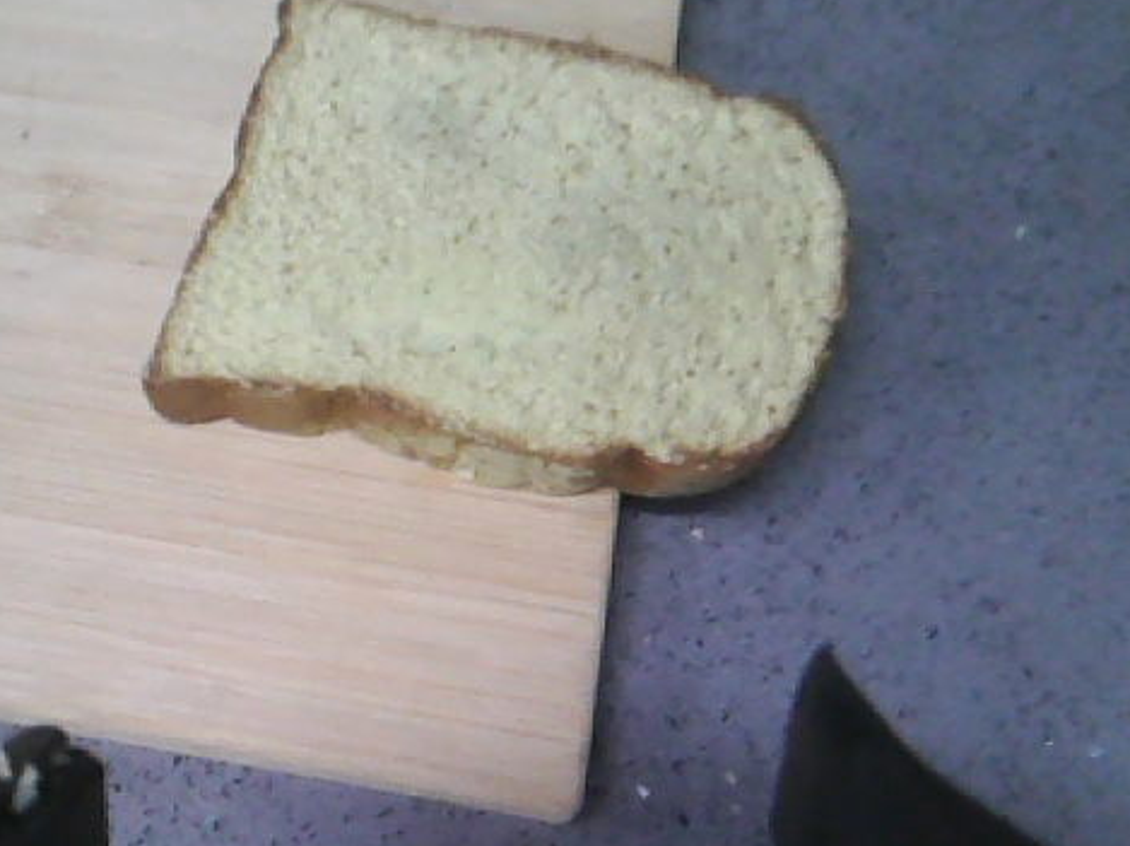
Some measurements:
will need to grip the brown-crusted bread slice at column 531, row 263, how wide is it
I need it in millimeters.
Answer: 138 millimeters
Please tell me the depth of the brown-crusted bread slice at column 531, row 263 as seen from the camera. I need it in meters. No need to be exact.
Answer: 0.26 meters
